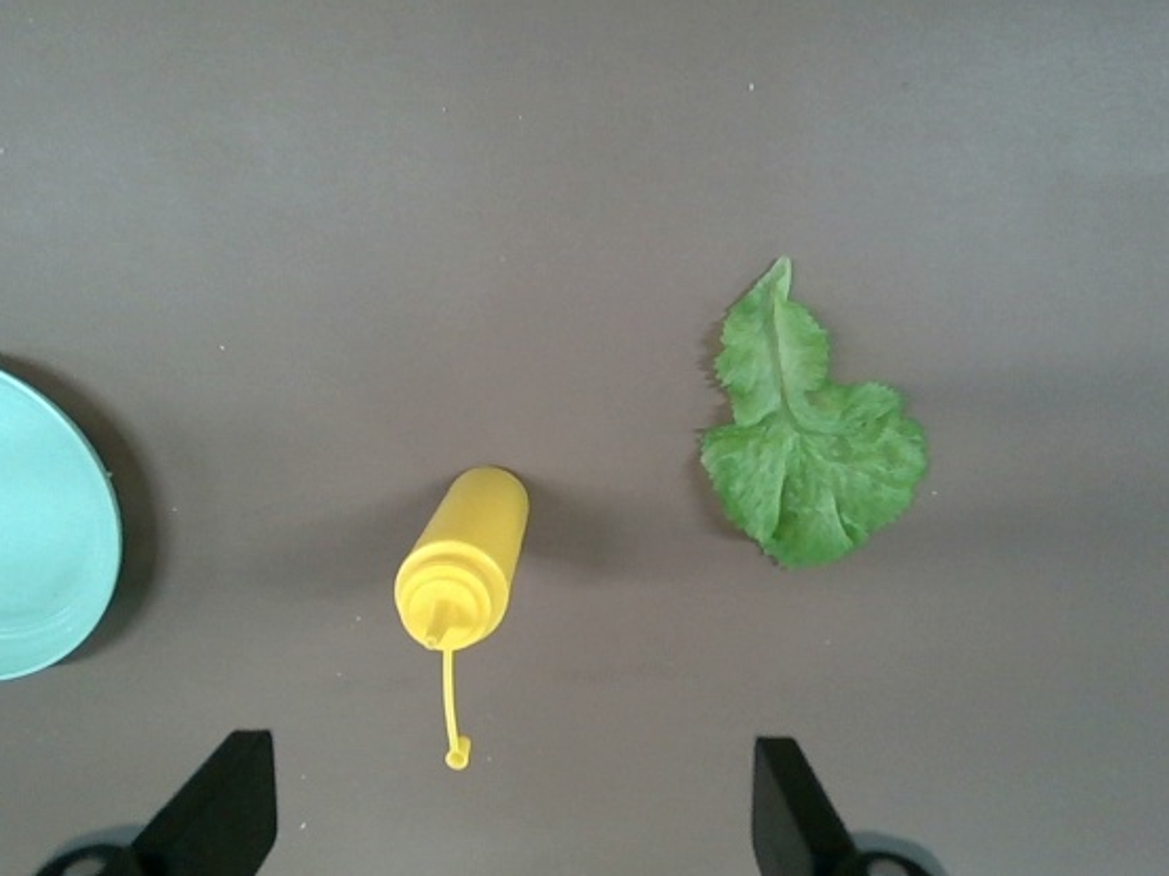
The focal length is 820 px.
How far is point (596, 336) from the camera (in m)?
0.452
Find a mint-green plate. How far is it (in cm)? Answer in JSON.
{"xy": [5, 497], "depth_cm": 47.6}
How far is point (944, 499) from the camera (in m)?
0.472
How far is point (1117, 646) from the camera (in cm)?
49.3
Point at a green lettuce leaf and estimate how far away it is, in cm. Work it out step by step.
Location: (815, 465)
Edge pixels: (722, 345), (874, 529)
Apparent span = √((874 - 722)² + (529 - 345)²) = 239 px
True span ≈ 13.9 cm
Distance from the camera = focal length · true span / apparent span = 820 · 13.9 / 239 = 47.7 cm
